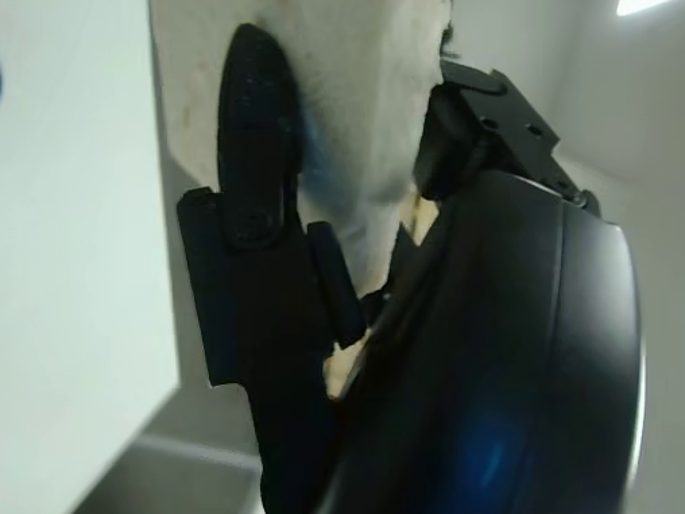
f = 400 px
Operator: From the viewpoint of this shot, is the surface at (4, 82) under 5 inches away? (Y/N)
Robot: N
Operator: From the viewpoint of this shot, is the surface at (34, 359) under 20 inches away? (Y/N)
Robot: Y
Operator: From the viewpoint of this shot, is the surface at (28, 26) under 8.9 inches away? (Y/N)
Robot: N
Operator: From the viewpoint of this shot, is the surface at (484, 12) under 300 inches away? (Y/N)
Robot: Y
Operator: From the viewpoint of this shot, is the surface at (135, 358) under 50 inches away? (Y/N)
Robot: Y
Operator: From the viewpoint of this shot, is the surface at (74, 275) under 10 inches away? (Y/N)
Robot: N
